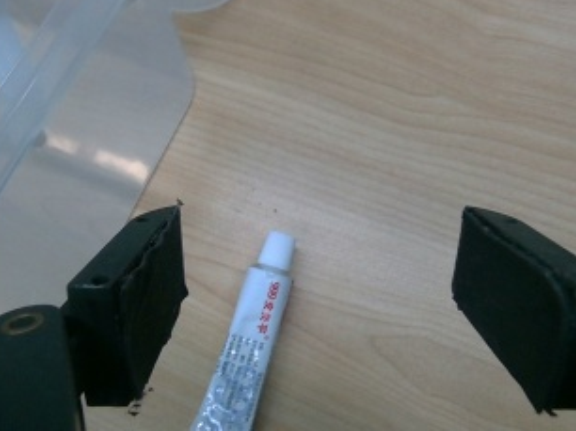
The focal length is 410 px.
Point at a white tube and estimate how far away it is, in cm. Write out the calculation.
Pixel: (226, 411)
Edges: (231, 329), (273, 345)
Span in pixels = sqrt((273 - 231)^2 + (345 - 329)^2) = 45 px
Actual span ≈ 1.9 cm
Depth = focal length * actual span / span in pixels = 410 * 1.9 / 45 = 17.3 cm
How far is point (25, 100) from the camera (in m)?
0.113
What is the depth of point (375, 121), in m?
0.213
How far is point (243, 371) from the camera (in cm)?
16.8
